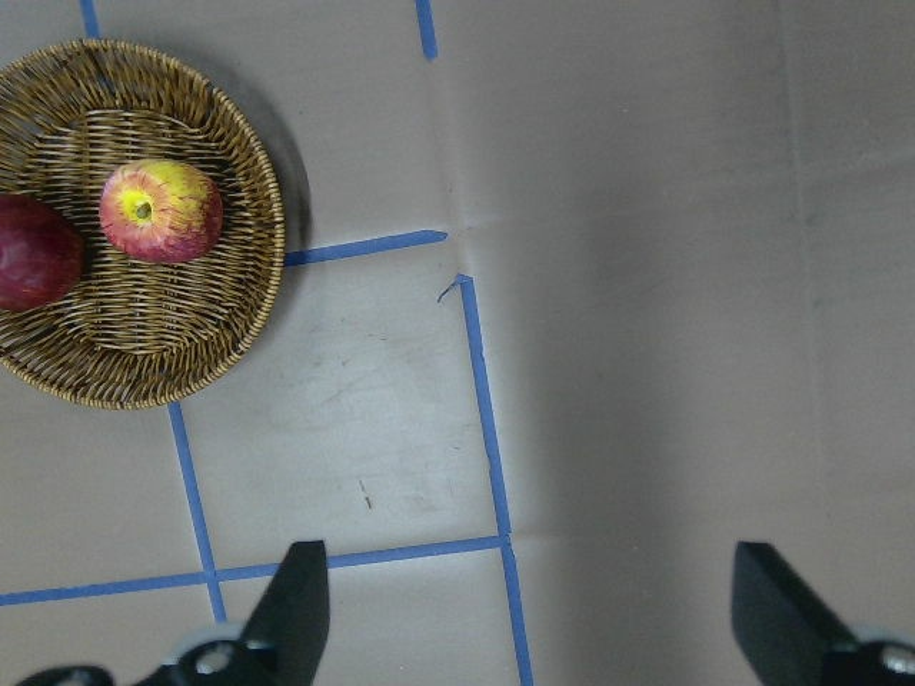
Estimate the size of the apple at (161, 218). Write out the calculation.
Actual span ≈ 6.4 cm
Edge pixels: (161, 160), (161, 263)
Span in the image = 263 − 160 = 103 px
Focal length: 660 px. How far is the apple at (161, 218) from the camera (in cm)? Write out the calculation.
Distance from the camera = focal length × actual span / span in the image = 660 × 6.4 / 103 = 41.0 cm
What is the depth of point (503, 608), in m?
0.510
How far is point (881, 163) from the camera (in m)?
0.452
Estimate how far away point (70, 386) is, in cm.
47.0
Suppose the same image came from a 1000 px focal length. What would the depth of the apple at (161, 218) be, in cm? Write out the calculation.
Distance from the camera = focal length × actual span / span in the image = 1000 × 6.4 / 103 = 62.1 cm
